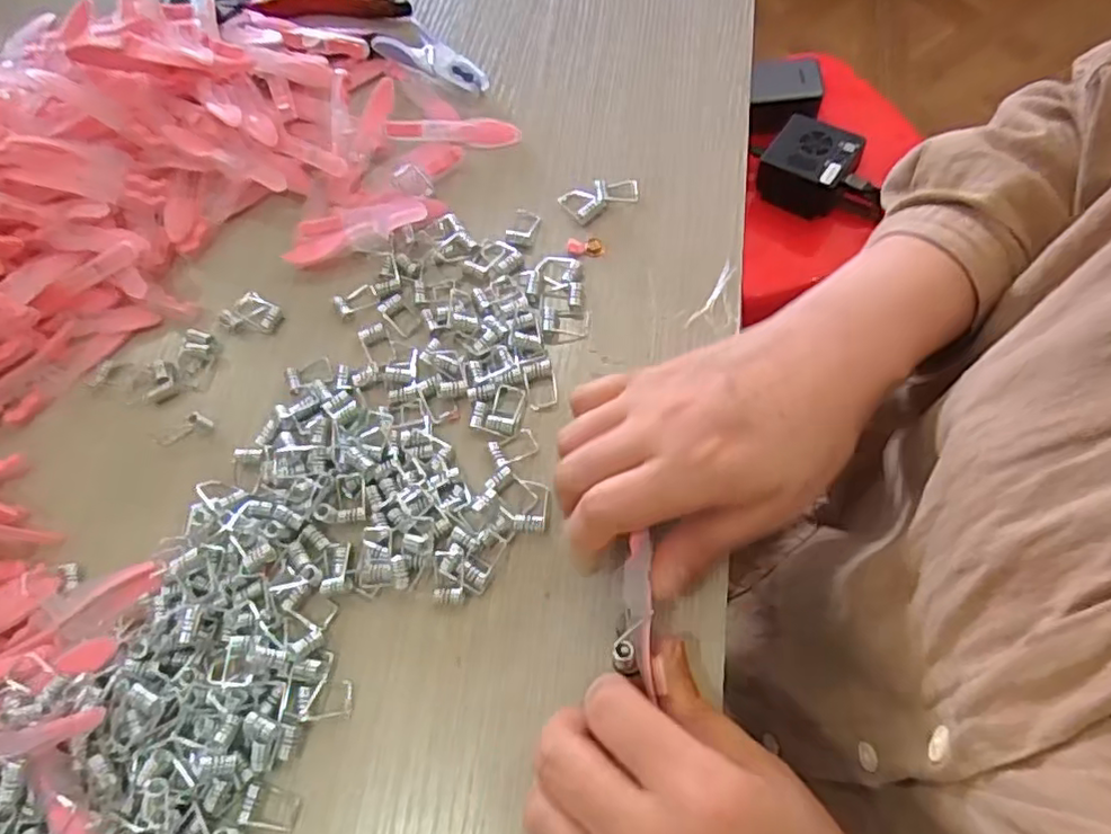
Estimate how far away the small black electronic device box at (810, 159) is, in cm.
68.0
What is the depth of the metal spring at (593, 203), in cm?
37.3
